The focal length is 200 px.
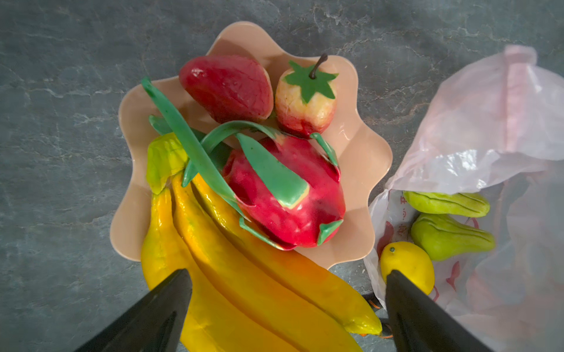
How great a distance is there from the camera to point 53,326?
20.1 centimetres

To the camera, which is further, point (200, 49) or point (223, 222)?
point (200, 49)

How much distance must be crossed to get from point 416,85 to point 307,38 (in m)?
0.18

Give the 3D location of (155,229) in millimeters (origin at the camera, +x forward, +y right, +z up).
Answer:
(144, -96, -41)

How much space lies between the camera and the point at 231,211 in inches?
6.89

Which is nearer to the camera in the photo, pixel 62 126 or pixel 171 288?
pixel 171 288

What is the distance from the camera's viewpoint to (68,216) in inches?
7.53

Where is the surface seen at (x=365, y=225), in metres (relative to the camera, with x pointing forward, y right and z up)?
(0.225, 0.092, -0.059)

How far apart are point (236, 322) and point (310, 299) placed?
0.06m

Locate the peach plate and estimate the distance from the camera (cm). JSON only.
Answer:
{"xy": [366, 164], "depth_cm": 22.9}

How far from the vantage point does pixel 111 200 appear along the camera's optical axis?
200 millimetres

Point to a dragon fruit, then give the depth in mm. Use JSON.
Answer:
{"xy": [290, 195], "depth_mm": 138}

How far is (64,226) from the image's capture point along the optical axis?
0.628 ft

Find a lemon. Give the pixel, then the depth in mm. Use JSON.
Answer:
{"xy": [409, 265], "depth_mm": 270}

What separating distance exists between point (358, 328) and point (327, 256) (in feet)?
0.25

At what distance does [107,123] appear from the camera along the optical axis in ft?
0.62

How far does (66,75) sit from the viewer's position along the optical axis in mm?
176

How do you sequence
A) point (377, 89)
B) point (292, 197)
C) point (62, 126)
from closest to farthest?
point (292, 197)
point (62, 126)
point (377, 89)

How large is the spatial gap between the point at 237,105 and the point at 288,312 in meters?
0.15

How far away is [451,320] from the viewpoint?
64mm
